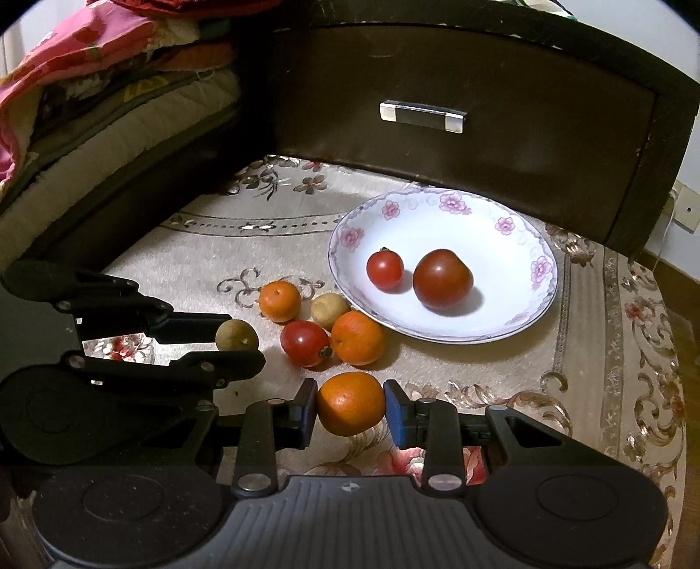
### Seen from the camera, does the orange @ [351, 400] appear farther or closer than the small red tomato @ [305, 342]?
Closer

### right or left: where does the dark tomato @ [443, 279] have to go to get to the small red tomato @ [305, 342]?
Left

### For grasp planning: is the width of the dark tomato @ [443, 279] more than 8 centimeters?
No

### Does the small red tomato @ [305, 342] have a width larger than 6 centimeters?
No

